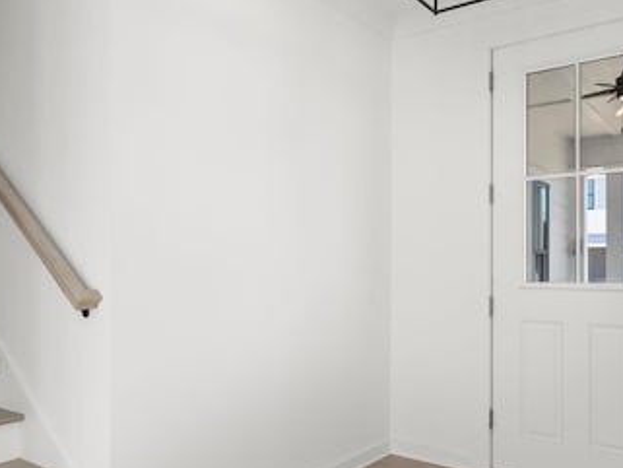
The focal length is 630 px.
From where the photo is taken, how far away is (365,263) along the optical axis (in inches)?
146

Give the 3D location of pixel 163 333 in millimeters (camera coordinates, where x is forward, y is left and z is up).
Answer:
(2467, 579, -393)

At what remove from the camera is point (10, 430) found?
8.32 feet

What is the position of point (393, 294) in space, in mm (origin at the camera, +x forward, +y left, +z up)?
(3903, -511, -380)

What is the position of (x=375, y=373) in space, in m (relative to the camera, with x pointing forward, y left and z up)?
(3.76, -0.39, -0.85)

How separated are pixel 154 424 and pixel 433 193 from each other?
2.12 m

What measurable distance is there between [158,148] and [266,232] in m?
0.72

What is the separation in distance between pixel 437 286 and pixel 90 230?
210 centimetres

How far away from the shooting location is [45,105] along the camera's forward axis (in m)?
2.56

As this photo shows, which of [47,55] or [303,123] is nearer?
[47,55]

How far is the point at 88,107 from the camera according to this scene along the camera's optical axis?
94.0 inches

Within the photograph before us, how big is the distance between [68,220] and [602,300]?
8.28ft

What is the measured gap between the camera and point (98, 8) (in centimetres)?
237

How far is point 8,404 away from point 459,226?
2.47 m

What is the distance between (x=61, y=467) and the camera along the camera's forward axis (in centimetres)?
238

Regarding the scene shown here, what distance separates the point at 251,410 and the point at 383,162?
1750 millimetres

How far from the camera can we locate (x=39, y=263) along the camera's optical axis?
255 centimetres

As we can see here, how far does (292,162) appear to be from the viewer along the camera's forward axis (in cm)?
318

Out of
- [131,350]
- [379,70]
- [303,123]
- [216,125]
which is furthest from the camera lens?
[379,70]

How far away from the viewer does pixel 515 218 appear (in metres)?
3.41

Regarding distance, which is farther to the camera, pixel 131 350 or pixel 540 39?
pixel 540 39

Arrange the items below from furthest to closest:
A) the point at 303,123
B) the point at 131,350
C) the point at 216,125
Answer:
the point at 303,123 → the point at 216,125 → the point at 131,350
